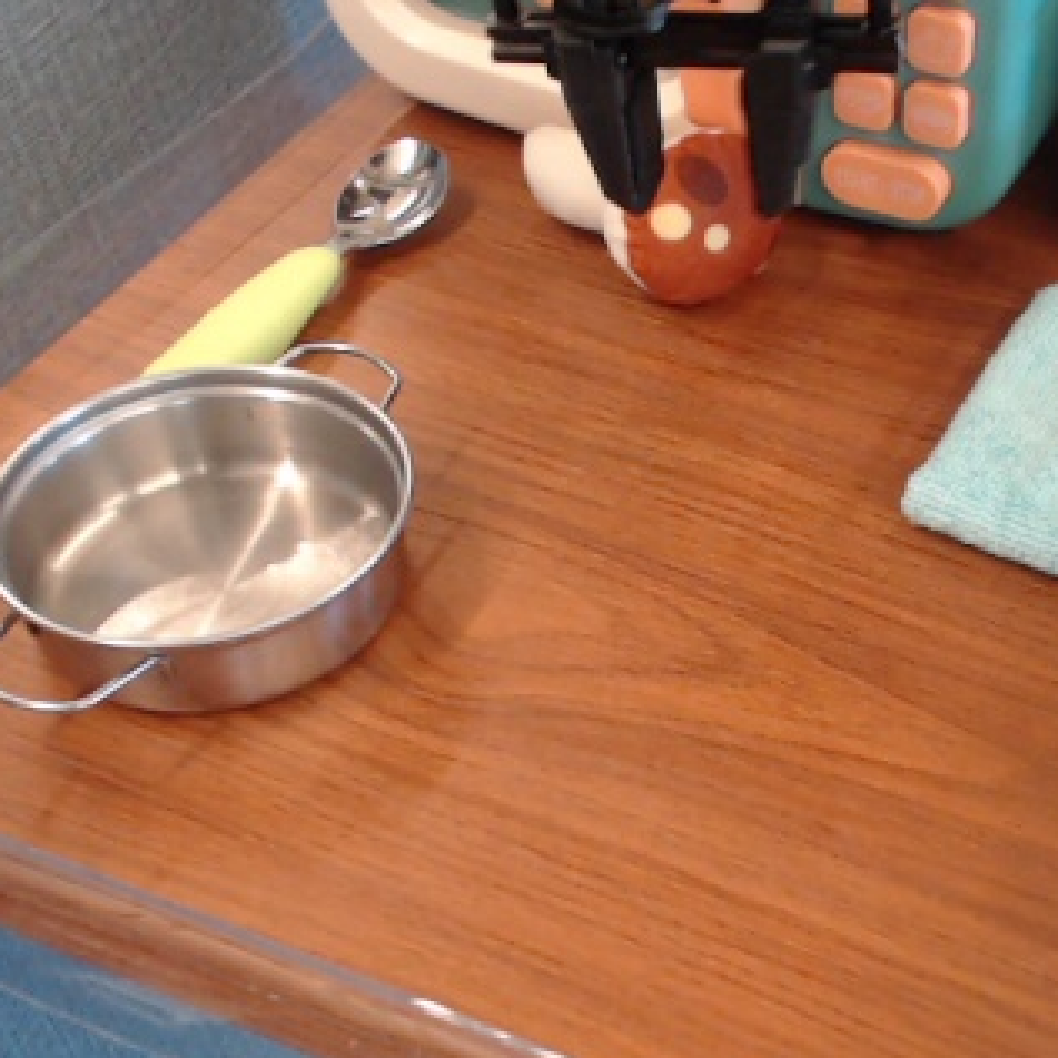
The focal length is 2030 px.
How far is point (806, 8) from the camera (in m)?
0.47
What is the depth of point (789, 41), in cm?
46.9
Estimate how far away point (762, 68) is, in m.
0.48
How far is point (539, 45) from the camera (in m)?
0.49
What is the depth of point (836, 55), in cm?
47.9
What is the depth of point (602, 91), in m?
0.48
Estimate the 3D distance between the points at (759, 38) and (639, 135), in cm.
4.6
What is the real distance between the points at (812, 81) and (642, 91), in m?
0.06
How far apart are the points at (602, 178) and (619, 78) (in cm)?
2.9
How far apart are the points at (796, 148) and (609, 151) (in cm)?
4.7
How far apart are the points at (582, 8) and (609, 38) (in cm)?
0.9
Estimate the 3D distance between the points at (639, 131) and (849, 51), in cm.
6.2
